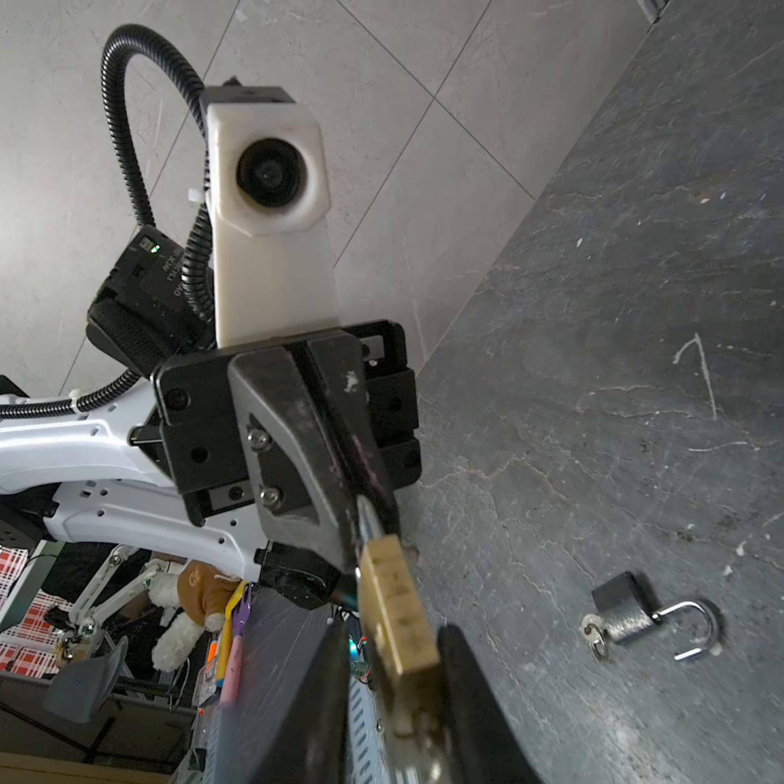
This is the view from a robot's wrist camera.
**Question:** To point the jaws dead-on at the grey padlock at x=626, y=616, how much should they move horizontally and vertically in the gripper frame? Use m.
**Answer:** right 0.145m; down 0.147m

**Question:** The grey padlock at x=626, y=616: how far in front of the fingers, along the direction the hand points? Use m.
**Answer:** 0.118m

